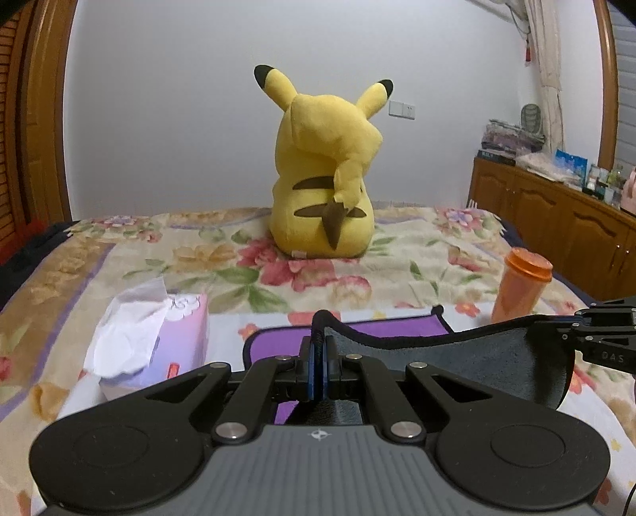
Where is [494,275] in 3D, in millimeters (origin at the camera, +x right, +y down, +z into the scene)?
(422, 1, 636)

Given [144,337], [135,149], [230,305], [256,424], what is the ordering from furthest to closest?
[135,149] → [230,305] → [144,337] → [256,424]

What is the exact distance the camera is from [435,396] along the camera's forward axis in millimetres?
72

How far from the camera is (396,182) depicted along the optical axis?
66.07 inches

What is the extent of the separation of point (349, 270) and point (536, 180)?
4.353 ft

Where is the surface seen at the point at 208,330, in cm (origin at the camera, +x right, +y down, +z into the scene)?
(-14.2, 6.9, 34.6)

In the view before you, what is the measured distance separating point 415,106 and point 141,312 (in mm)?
1732

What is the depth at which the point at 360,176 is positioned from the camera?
0.553m

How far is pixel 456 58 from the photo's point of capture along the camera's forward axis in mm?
1322

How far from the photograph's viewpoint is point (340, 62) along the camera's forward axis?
4.172ft

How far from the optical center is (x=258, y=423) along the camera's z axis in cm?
6.3

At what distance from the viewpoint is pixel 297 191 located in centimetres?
59.2

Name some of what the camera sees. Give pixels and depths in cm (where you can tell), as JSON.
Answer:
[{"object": "yellow plush toy", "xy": [322, 171], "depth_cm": 57.4}, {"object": "purple tissue box", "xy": [159, 341], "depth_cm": 25.0}, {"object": "towel", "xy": [457, 357]}, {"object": "wooden cabinet", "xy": [557, 222], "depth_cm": 110.3}]

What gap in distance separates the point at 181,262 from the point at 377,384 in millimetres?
583

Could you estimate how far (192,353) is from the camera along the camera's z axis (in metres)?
0.254

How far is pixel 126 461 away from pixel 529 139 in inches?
79.63

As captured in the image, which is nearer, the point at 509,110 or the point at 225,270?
the point at 225,270

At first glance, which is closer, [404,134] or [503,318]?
[503,318]
